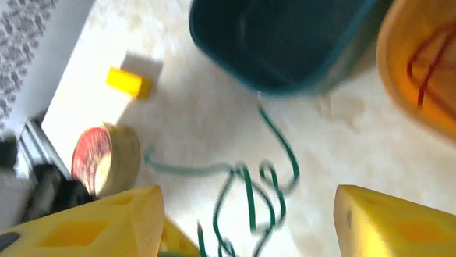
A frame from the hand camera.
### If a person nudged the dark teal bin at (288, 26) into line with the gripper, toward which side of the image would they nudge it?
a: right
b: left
b: left

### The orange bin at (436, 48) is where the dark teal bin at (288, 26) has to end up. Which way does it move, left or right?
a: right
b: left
a: right

